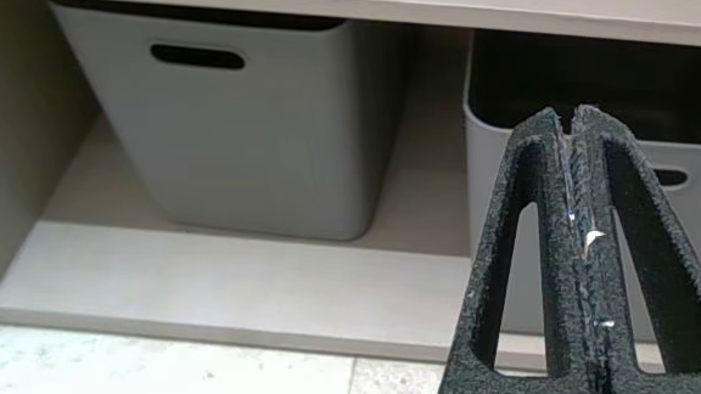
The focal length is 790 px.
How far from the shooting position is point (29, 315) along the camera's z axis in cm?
87.0

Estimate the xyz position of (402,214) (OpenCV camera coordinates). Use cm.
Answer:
(5.9, 1.8, 89.3)

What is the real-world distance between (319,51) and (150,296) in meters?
0.35

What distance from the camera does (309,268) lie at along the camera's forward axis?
86.1 centimetres

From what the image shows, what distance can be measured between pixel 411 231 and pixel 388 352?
0.14 m

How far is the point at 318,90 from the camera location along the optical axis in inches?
26.86

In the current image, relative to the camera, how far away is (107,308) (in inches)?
33.61

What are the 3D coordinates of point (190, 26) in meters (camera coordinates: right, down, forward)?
(-0.123, -0.136, 0.652)

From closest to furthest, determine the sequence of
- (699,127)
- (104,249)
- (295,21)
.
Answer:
(295,21)
(699,127)
(104,249)

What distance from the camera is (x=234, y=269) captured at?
870 millimetres

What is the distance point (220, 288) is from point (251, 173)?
0.14m

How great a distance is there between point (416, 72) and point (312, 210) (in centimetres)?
29.9

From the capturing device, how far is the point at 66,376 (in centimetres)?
85.2

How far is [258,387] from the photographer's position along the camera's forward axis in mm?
820

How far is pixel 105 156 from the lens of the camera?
3.223ft

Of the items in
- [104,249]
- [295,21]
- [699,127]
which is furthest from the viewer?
[104,249]

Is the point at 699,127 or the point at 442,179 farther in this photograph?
the point at 442,179

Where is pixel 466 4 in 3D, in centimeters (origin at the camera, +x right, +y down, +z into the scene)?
(6.9, -11.6, 46.7)

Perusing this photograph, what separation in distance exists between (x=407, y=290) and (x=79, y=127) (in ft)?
1.43

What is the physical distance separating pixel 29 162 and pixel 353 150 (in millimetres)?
360

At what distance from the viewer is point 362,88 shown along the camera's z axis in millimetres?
721

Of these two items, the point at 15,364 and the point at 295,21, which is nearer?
the point at 295,21

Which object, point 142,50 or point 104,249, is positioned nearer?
point 142,50
